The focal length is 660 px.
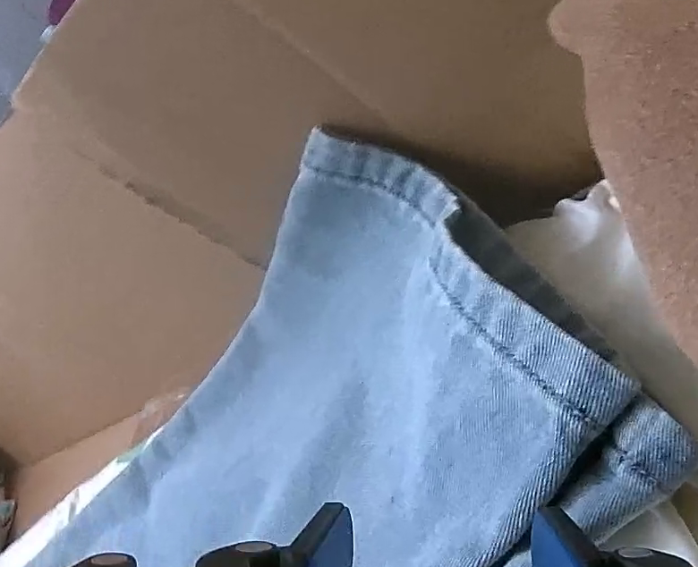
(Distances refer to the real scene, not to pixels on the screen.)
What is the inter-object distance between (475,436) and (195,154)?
0.184m

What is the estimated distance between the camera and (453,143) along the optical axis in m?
0.271

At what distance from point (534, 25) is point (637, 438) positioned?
148 mm

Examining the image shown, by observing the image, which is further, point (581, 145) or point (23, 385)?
point (23, 385)

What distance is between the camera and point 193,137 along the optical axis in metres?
0.292

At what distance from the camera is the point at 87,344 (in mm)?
469

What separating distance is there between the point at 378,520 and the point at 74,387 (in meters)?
0.386

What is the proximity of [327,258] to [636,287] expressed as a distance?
140 millimetres

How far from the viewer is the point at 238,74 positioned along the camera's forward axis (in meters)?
0.260

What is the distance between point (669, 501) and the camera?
160mm

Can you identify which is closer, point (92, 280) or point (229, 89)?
point (229, 89)

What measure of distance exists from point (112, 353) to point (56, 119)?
0.721 feet

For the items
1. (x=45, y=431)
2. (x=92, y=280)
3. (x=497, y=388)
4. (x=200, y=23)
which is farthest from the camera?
(x=45, y=431)

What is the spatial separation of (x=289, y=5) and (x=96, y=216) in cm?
18.3

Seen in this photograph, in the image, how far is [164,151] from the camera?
303 mm

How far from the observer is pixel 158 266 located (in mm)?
378

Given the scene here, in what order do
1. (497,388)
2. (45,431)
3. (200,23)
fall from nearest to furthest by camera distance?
(497,388)
(200,23)
(45,431)

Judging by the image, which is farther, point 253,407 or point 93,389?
point 93,389

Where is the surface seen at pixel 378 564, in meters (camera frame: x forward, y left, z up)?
(0.216, -0.008, -0.097)

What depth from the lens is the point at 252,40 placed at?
0.246m

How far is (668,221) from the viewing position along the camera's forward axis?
0.250ft

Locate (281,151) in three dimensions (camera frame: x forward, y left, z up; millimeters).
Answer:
(292, 31, 59)

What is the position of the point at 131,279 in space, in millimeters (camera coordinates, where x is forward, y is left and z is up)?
(395, 134, 5)
